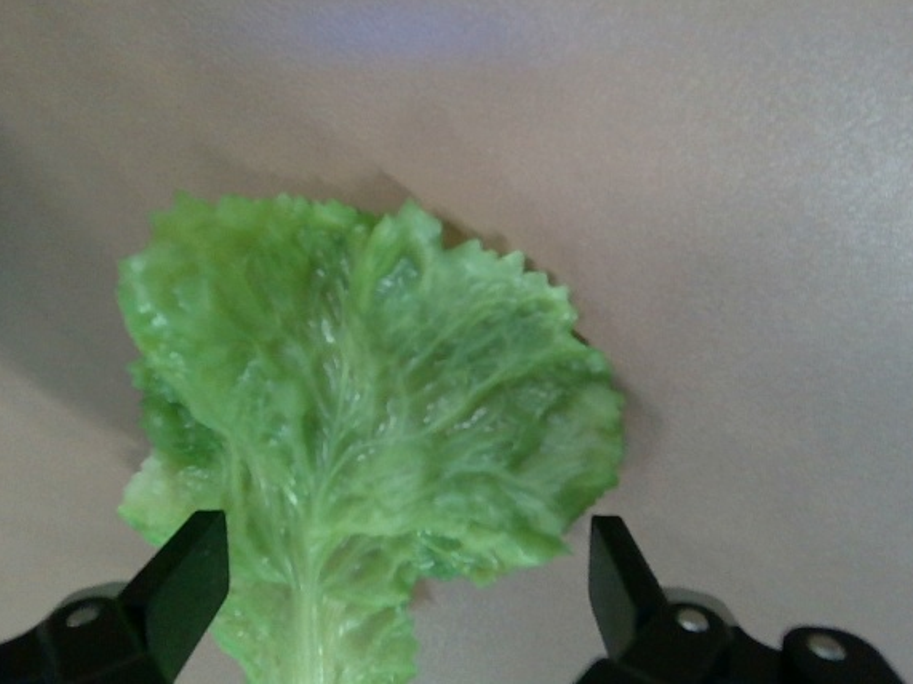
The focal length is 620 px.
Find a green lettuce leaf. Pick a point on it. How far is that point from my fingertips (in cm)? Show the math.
Where the fingertips would meet: at (414, 528), depth: about 16.4 cm
Green lettuce leaf: at (392, 411), depth: about 13.2 cm
Forward = object depth - fingertip depth = 13.2 - 16.4 = -3.2 cm
Right of the fingertips: about -0.3 cm
Down from the fingertips: about -3.7 cm
Total distance = sqrt(forward^2 + right^2 + down^2) = sqrt((-3.2)^2 + (-0.3)^2 + (-3.7)^2) = 4.9 cm
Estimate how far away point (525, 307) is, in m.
0.129
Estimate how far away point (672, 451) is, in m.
0.146
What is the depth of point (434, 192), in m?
0.130
